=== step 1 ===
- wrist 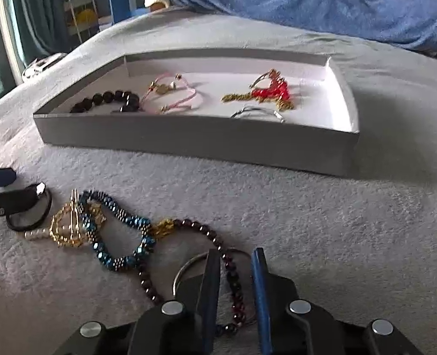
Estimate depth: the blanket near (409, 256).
12.0 cm
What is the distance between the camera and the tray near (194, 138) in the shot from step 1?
18.6 cm
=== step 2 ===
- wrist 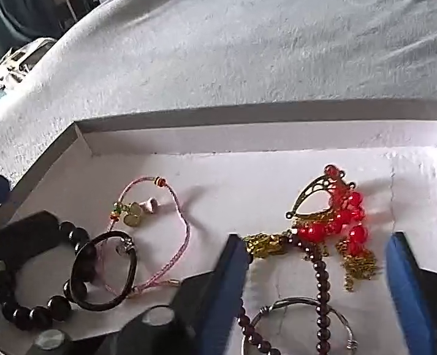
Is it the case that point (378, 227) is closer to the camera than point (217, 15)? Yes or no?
yes
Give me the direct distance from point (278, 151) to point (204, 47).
25.7 cm
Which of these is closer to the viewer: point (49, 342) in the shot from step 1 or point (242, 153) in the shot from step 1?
point (49, 342) in the shot from step 1
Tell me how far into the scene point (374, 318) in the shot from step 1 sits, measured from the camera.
9.7 cm
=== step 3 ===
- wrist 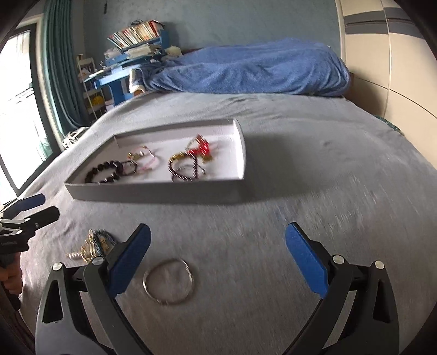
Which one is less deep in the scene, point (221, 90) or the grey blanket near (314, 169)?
the grey blanket near (314, 169)
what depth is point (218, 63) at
86.6 cm
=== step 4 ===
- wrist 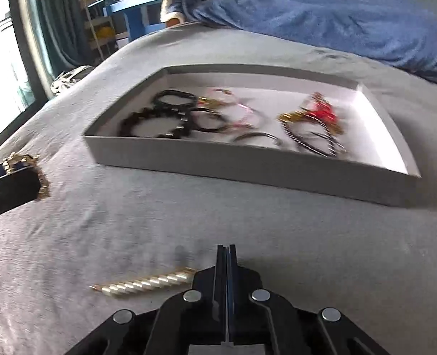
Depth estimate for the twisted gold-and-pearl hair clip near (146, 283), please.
11.3 cm
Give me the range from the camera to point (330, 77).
25.5 cm
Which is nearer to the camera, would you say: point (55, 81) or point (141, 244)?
point (141, 244)
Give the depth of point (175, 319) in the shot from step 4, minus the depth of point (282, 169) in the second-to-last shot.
-17.6 cm
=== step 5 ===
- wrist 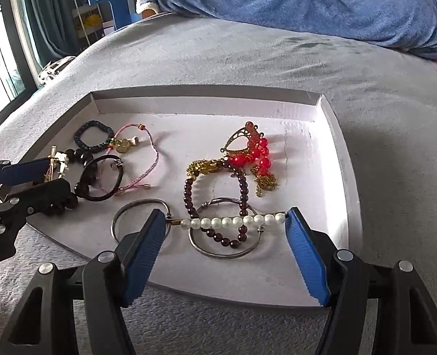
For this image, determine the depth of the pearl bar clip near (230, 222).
12.7 cm
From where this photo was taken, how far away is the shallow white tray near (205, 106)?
23.2 cm
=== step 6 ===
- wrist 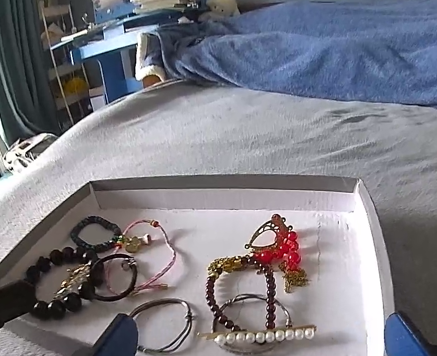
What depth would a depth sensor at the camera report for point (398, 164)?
36.4 cm
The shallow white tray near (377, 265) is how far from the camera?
16.2 cm
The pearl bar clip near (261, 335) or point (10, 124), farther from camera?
point (10, 124)
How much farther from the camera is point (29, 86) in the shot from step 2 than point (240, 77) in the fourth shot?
23.9 cm
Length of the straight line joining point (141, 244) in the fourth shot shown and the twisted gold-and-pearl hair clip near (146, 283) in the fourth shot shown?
3.1 cm
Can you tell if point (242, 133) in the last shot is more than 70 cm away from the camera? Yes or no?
no
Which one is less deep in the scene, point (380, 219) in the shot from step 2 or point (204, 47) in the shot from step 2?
point (380, 219) in the shot from step 2
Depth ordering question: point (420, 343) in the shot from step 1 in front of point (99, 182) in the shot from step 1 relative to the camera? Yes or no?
yes
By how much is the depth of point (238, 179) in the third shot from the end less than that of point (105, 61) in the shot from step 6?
163.6 cm
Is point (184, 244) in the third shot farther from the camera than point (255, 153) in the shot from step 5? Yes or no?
no
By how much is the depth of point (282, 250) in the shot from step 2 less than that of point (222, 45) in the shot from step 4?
35.5 cm
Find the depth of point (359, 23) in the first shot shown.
69.8 cm
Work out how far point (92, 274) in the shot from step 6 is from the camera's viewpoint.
22.6 cm
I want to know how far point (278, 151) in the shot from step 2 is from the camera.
24.9 cm
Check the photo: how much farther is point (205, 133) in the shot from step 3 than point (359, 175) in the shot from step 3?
13.1 cm
